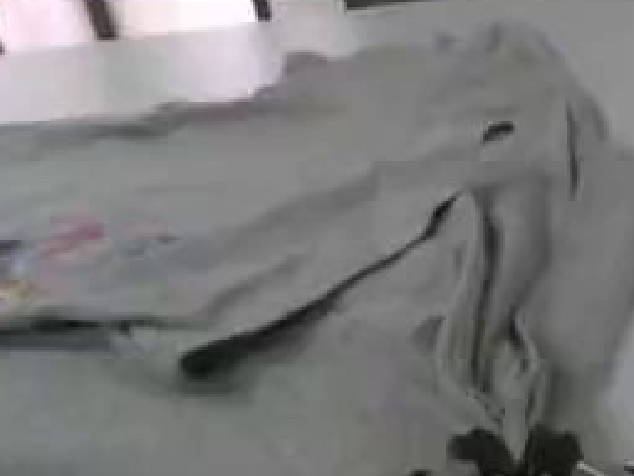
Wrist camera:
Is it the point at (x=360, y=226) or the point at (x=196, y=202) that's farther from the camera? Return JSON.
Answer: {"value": "point at (x=196, y=202)"}
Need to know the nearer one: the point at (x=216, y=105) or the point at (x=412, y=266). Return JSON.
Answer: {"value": "point at (x=412, y=266)"}
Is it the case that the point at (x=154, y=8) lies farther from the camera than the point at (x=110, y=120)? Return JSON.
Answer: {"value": true}
